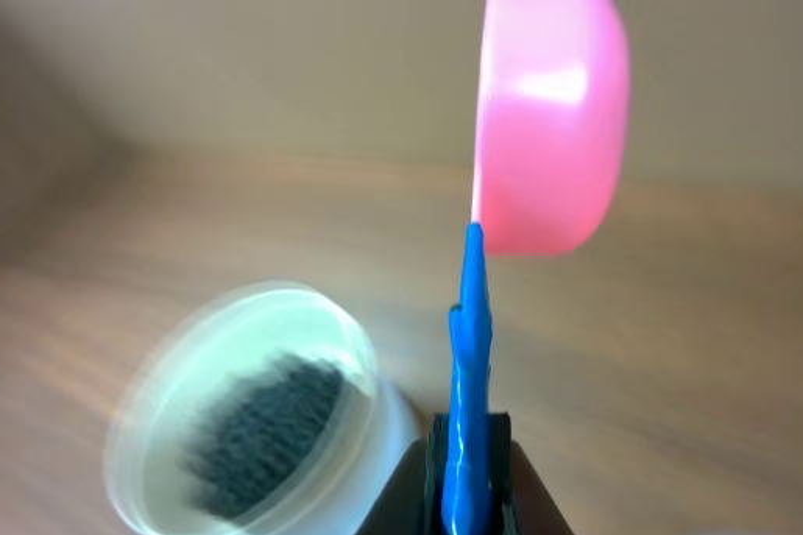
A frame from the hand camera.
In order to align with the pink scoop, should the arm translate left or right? Right.
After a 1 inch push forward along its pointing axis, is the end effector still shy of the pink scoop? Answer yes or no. Yes.
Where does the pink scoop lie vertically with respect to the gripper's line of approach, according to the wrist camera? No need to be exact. 3 inches up.
